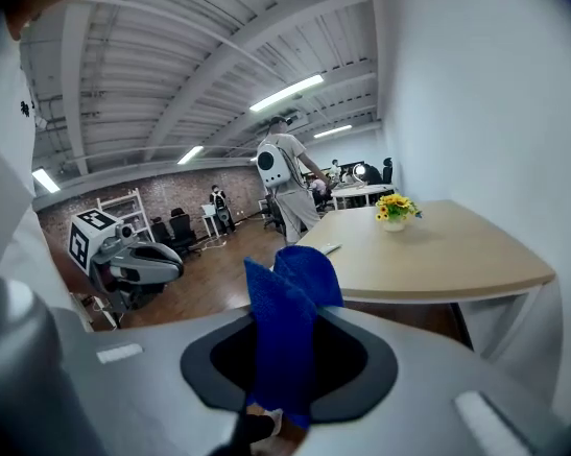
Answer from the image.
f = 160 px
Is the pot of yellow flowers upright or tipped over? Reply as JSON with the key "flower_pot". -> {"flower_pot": "upright"}
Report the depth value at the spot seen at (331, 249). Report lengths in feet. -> About 2 feet from the camera.
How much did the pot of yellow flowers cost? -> Can't tell from the photo.
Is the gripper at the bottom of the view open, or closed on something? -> Closed on something.
